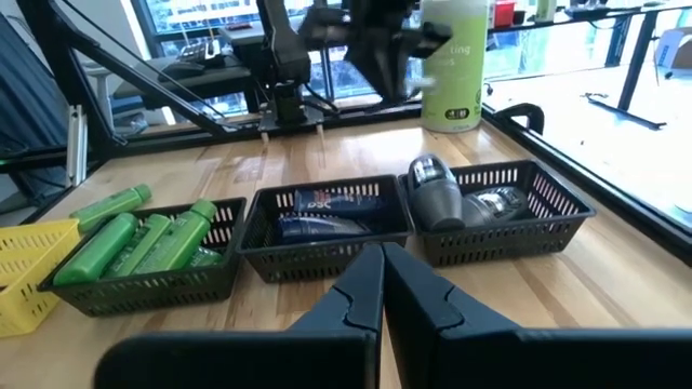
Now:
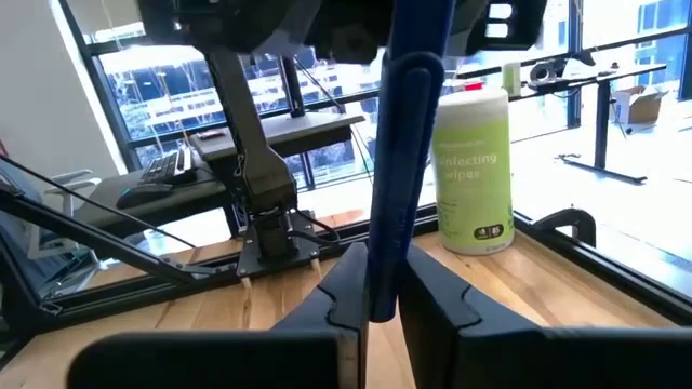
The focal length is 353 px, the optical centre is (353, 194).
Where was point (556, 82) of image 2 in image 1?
[595, 10]
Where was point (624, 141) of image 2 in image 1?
[656, 84]
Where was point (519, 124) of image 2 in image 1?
[555, 57]
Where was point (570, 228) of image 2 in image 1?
[524, 119]
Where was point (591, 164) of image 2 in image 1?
[615, 106]
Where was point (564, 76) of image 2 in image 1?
[608, 4]
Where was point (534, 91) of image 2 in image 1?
[569, 17]
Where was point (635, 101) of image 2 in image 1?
[686, 42]
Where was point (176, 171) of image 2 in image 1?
[207, 55]
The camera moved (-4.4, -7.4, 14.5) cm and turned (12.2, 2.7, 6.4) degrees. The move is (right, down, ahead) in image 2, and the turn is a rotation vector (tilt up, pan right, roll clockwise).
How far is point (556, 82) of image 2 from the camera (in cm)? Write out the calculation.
Same point in image 1: (595, 10)
Lens distortion: small
Corrected for the turn = (595, 10) rotated by (-12.2, -2.7, -6.4) degrees = (537, 79)
Shift in x = 537 - 556 = -19 px
Pixels from centre = 537 - 353 = 184 px
Depth = (focal length · move right - pixels from centre · move ahead) / shift = (353 · (-4.4) - 184 · 14.5) / (-19) = (-1553.2 - 2668) / (-19) = -4221.2 / (-19) = 222.2 cm
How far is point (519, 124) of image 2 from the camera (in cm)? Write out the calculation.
Same point in image 1: (555, 57)
Lens distortion: small
Corrected for the turn = (555, 57) rotated by (-12.2, -2.7, -6.4) degrees = (511, 122)
Shift in x = 511 - 519 = -8 px, too small to triangulate
Depth by eye ≈ 367.5 cm
